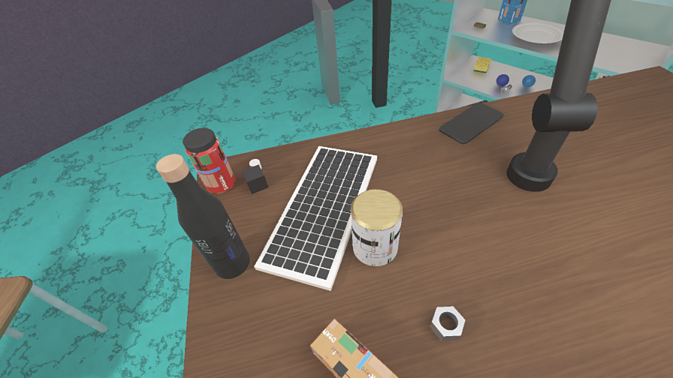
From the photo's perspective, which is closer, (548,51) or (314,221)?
(314,221)

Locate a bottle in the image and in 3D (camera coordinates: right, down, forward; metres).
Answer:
[204,220], at (-0.170, 0.040, 0.422)

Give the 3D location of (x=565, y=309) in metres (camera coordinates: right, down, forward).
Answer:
(0.322, 0.169, 0.459)

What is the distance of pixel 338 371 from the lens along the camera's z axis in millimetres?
393

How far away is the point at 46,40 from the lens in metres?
2.038

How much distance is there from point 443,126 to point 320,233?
385 mm

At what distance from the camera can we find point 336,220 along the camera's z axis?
57.1 centimetres

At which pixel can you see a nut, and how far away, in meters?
(451, 316), 0.452 meters

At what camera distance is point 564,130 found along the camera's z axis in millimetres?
511

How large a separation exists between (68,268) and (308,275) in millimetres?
1779

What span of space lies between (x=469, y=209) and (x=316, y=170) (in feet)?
0.972

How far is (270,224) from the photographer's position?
59.4 cm

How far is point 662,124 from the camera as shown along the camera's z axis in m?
0.696

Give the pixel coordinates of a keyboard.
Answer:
[318,219]

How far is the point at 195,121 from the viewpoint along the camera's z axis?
2451mm

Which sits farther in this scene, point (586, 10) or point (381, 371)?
point (586, 10)

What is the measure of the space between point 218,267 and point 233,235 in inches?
2.47

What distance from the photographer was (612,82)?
80.8 centimetres

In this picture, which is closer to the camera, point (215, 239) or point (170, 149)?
point (215, 239)

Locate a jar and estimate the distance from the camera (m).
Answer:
(209, 160), 0.584 m

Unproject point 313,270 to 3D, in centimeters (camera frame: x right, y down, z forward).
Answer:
(-3.6, 12.7, 50.8)
